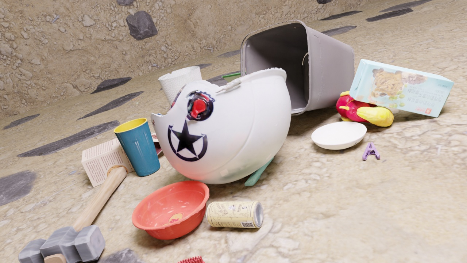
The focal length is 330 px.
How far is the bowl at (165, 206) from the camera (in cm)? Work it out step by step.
Opposite edges: (133, 224), (208, 189)
Physical span ≈ 13.6 cm
Span in the image = sqrt((208 - 133)^2 + (224 - 189)^2) = 83 px
Distance = focal length * physical span / span in the image = 330 * 13.6 / 83 = 54.1 cm
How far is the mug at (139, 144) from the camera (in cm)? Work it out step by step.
Opposite edges: (128, 121), (147, 175)
Physical span ≈ 13.5 cm
Span in the image = sqrt((147 - 128)^2 + (175 - 121)^2) = 57 px
Distance = focal length * physical span / span in the image = 330 * 13.5 / 57 = 78.2 cm
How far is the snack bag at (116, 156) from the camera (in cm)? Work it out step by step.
Opposite edges: (84, 170), (158, 140)
Physical span ≈ 20.3 cm
Span in the image = sqrt((158 - 84)^2 + (170 - 140)^2) = 80 px
Distance = focal length * physical span / span in the image = 330 * 20.3 / 80 = 83.7 cm
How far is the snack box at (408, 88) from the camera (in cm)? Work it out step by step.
Opposite edges: (353, 78), (447, 98)
Physical span ≈ 18.8 cm
Span in the image = sqrt((447 - 353)^2 + (98 - 78)^2) = 96 px
Distance = focal length * physical span / span in the image = 330 * 18.8 / 96 = 64.6 cm
